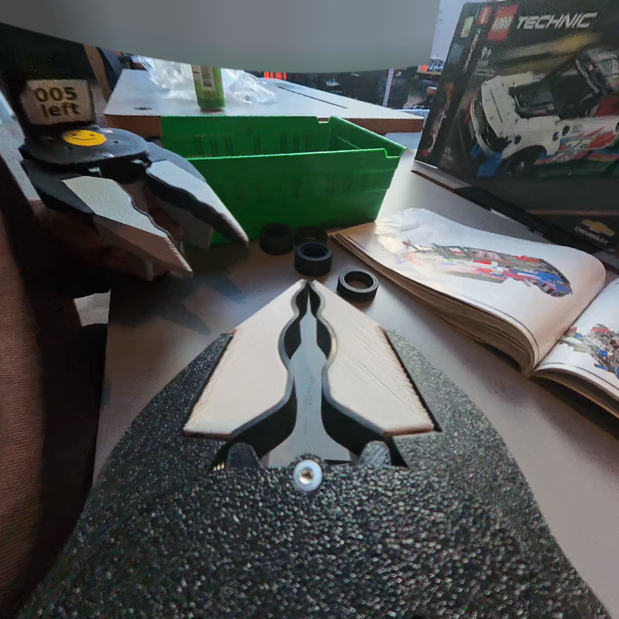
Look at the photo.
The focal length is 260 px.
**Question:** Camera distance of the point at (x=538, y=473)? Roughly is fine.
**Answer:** 17 centimeters.

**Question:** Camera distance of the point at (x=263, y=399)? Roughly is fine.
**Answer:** 7 centimeters.

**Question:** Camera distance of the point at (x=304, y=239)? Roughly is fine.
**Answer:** 33 centimeters.

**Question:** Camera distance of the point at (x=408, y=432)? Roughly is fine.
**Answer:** 6 centimeters.

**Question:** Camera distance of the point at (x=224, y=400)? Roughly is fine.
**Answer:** 7 centimeters.

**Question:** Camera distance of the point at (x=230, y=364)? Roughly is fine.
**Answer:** 8 centimeters.

